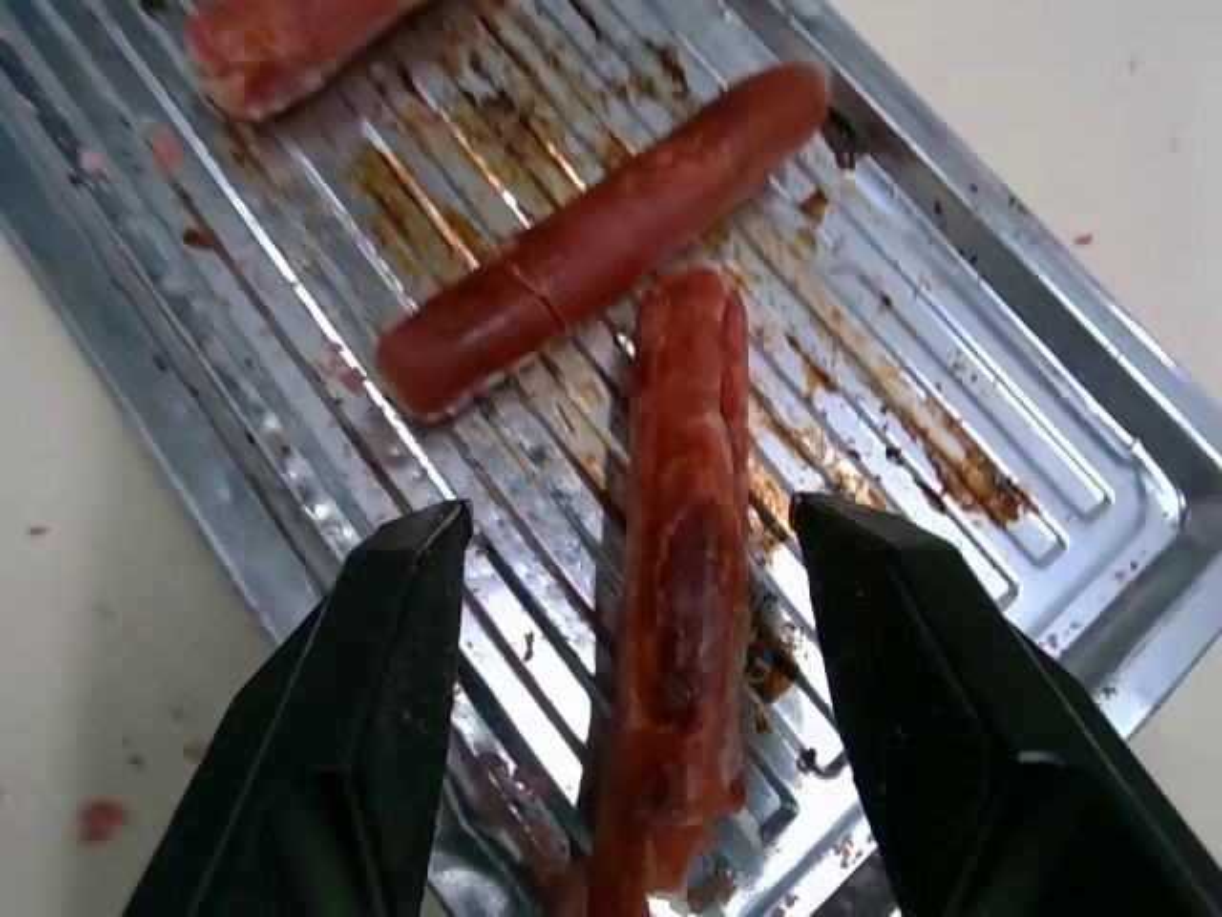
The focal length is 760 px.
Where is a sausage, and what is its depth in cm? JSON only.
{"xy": [676, 610], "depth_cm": 9.9}
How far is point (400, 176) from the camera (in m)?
0.132
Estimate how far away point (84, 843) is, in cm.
10.1
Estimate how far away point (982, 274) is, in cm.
14.3
